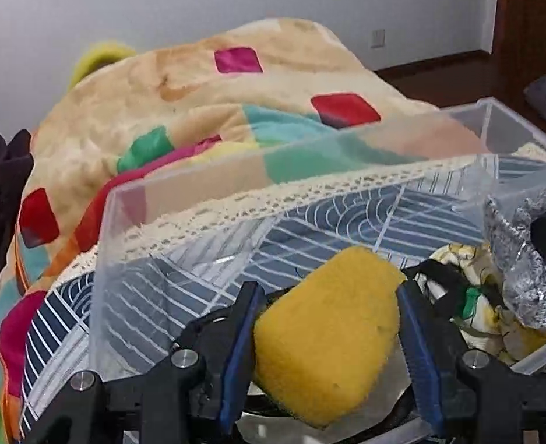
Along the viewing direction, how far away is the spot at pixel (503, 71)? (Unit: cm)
Approximately 172 cm

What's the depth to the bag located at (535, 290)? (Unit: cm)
Approximately 11 cm

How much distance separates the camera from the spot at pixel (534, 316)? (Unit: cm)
Approximately 10 cm

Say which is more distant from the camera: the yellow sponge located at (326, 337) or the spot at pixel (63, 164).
The spot at pixel (63, 164)

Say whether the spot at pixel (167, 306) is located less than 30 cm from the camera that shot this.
Yes

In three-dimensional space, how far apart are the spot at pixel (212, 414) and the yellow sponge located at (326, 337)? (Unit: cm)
Approximately 4 cm

